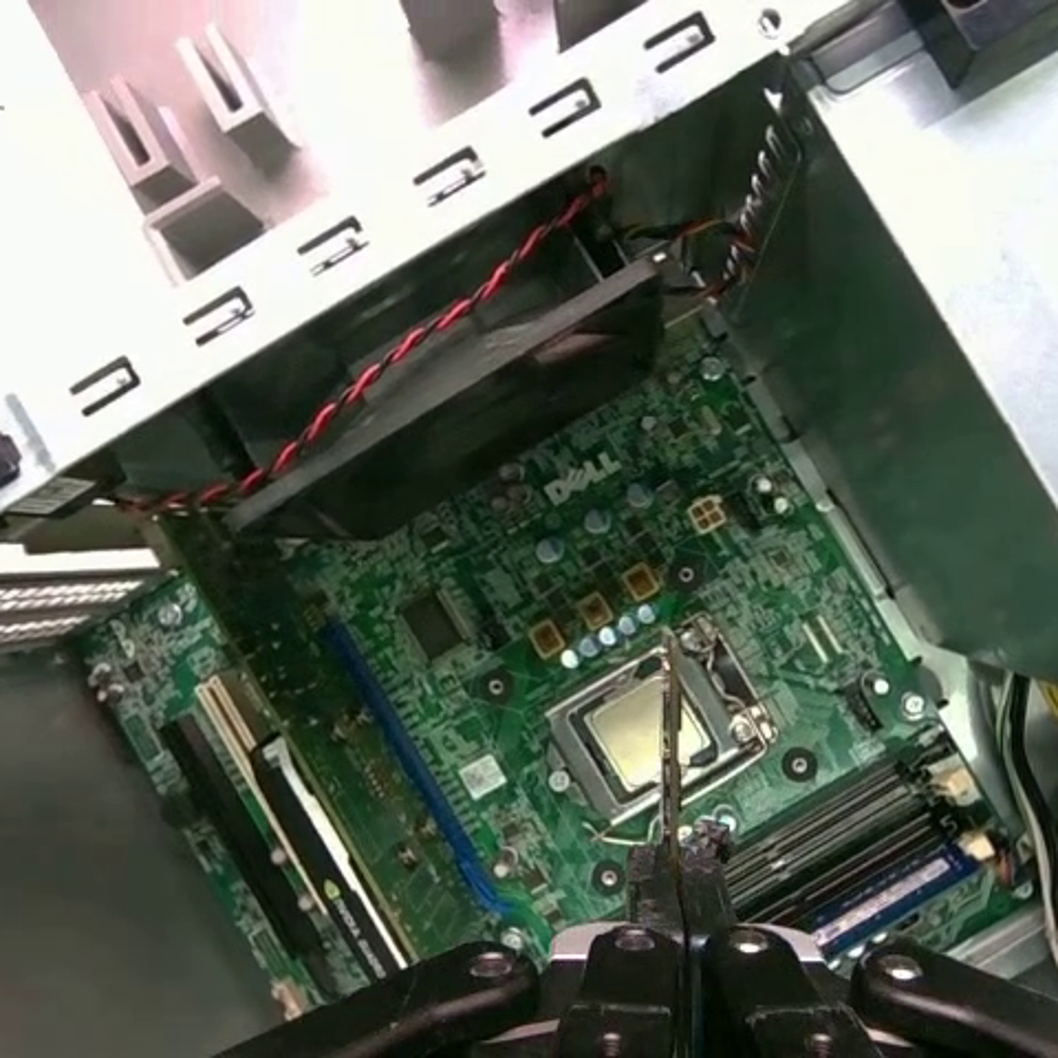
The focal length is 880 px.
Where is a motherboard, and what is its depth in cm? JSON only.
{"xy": [393, 737], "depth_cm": 28.7}
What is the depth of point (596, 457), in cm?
30.0
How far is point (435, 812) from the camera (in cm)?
28.7
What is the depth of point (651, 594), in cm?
29.1
